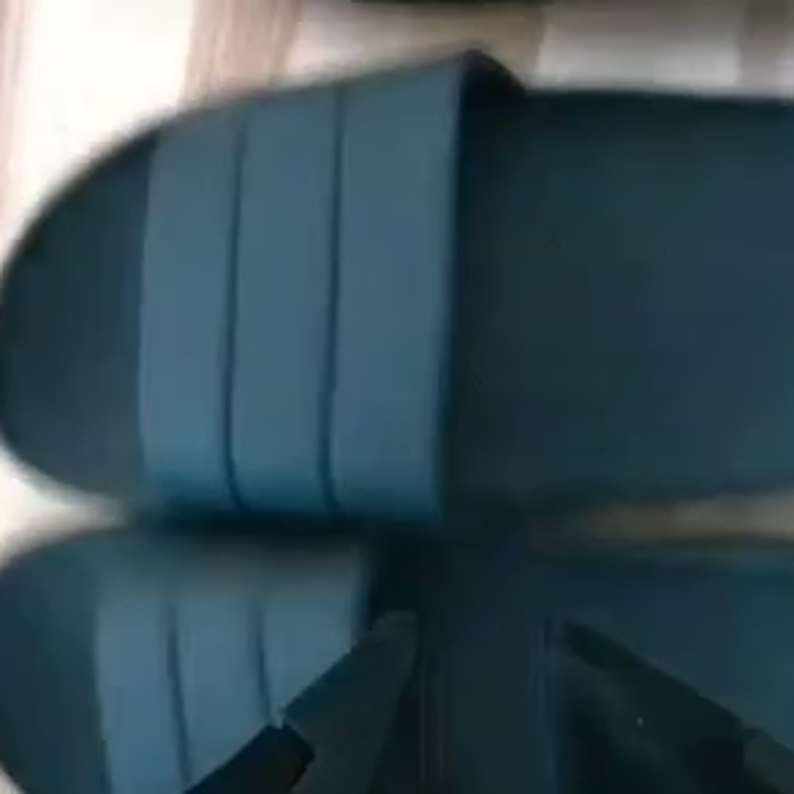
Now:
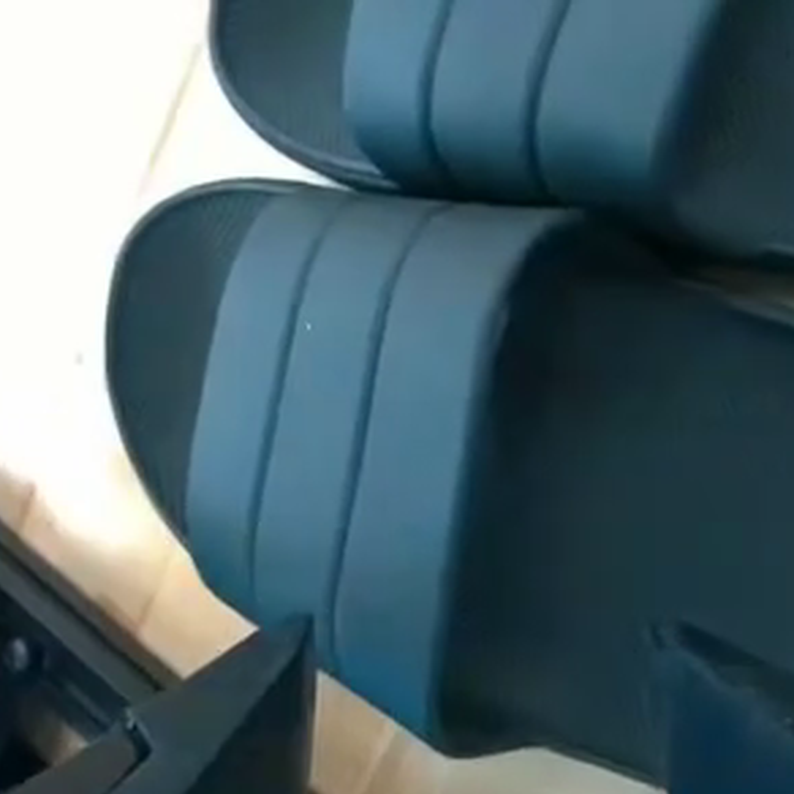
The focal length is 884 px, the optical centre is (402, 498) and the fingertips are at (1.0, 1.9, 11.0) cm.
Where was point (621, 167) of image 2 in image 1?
[409, 494]
